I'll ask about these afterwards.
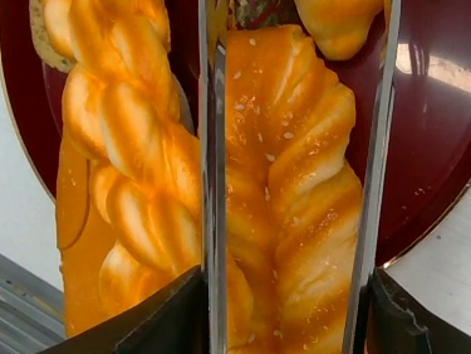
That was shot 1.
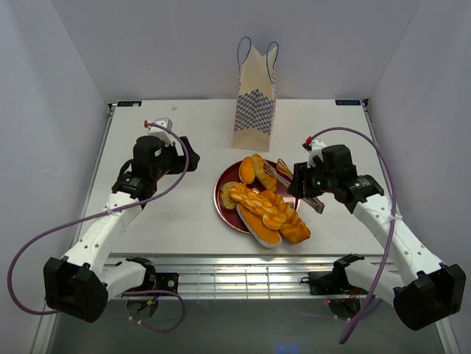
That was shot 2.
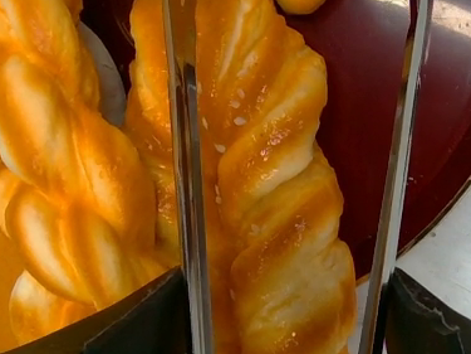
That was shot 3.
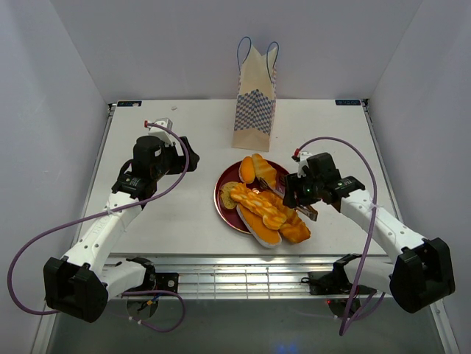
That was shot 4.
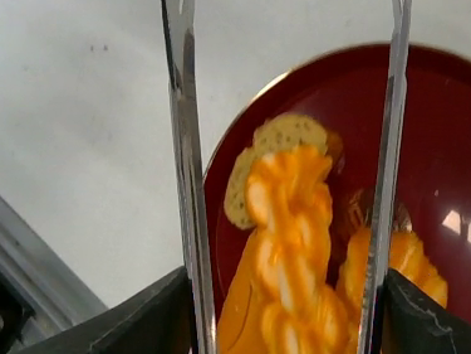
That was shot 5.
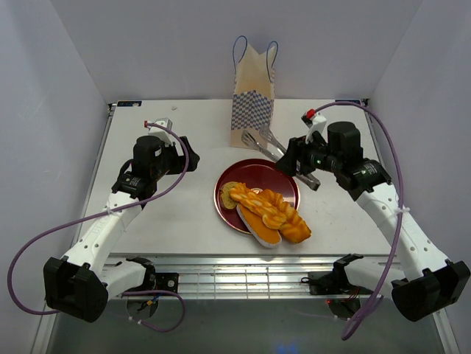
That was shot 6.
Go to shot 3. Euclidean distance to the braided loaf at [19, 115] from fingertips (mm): 104
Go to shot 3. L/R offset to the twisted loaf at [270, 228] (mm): left by 8
